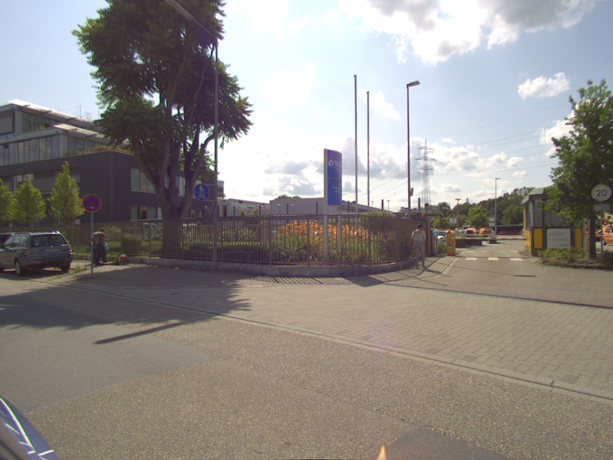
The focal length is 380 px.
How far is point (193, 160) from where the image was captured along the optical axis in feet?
63.9

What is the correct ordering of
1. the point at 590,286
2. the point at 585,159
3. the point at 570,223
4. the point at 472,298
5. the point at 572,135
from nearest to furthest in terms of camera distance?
the point at 472,298 → the point at 590,286 → the point at 585,159 → the point at 572,135 → the point at 570,223

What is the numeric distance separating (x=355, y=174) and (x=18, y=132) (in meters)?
47.4

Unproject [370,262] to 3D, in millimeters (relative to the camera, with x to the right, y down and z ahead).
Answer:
(2342, 1155, 13889)

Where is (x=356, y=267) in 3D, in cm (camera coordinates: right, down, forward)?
(173, 126, 1319)

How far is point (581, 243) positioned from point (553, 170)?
4784 mm

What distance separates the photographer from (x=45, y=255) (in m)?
15.3

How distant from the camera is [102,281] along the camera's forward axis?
12.8 meters

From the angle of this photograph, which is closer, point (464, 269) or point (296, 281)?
point (296, 281)

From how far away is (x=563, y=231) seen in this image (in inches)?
716

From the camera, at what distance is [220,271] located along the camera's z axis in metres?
14.1

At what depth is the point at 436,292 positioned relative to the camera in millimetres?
9305

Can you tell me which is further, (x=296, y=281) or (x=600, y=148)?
(x=600, y=148)

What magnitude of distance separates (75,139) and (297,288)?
43.5 meters

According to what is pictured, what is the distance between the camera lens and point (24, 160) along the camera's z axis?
4512 cm

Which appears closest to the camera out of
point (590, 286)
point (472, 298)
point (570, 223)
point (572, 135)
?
point (472, 298)

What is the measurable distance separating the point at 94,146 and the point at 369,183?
39.8 metres

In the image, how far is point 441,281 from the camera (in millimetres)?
11335

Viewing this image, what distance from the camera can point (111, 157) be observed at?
1507 inches

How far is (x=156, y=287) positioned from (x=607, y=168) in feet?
53.6

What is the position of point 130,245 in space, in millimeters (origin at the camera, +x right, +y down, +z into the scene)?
(-8443, 700, 18593)

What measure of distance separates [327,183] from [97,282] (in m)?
8.29

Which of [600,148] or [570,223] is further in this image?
[570,223]
